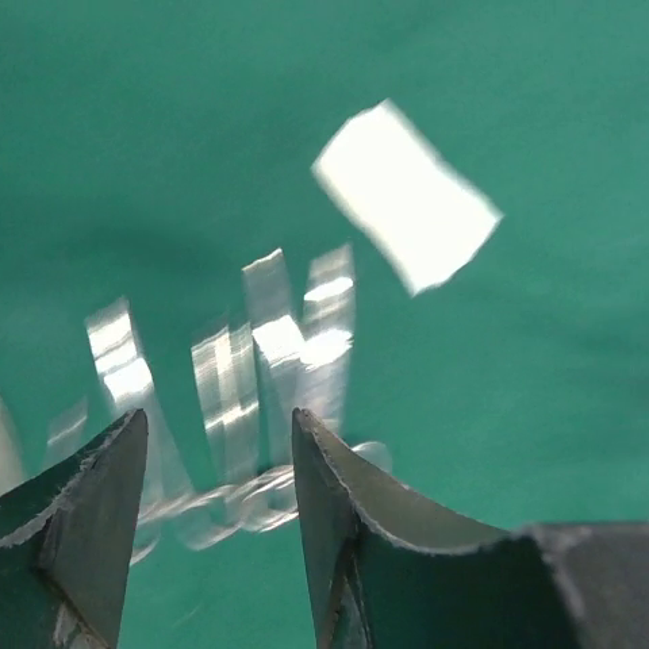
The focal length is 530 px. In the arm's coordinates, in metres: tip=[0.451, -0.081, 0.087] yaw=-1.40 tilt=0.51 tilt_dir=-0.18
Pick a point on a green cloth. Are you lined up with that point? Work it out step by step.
Green cloth: pixel (26, 162)
Spot straight below the gripper: (195, 331)
Offset right in the picture ≈ -0.055 m
Offset up in the picture ≈ 0.064 m
Picture right, in the arm's axes = (cos(yaw), sin(yaw)) = (cos(-1.40), sin(-1.40)) = (0.170, -0.985)
Picture up, in the arm's axes = (-sin(yaw), cos(yaw)) = (0.985, 0.170)
Move = offset right * picture right + offset up * picture up = -0.055 * (0.170, -0.985) + 0.064 * (0.985, 0.170) = (0.054, 0.065) m
New position = tip + move = (0.451, -0.081) + (0.054, 0.065) = (0.505, -0.016) m
Distance to move = sqrt(0.054^2 + 0.065^2) = 0.085 m
Lined up (within 0.02 m)? 0.085 >= 0.02, so no
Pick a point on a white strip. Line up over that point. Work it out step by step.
White strip: pixel (383, 175)
Spot straight below the gripper: (195, 331)
Offset right in the picture ≈ 0.074 m
Offset up in the picture ≈ 0.059 m
Picture right, in the arm's axes = (cos(yaw), sin(yaw)) = (cos(-1.40), sin(-1.40)) = (0.170, -0.985)
Picture up, in the arm's axes = (-sin(yaw), cos(yaw)) = (0.985, 0.170)
Move = offset right * picture right + offset up * picture up = 0.074 * (0.170, -0.985) + 0.059 * (0.985, 0.170) = (0.071, -0.063) m
New position = tip + move = (0.451, -0.081) + (0.071, -0.063) = (0.522, -0.144) m
Distance to move = sqrt(0.071^2 + (-0.063)^2) = 0.095 m
Lined up before moving (within 0.02 m)? 0.095 >= 0.02, so no
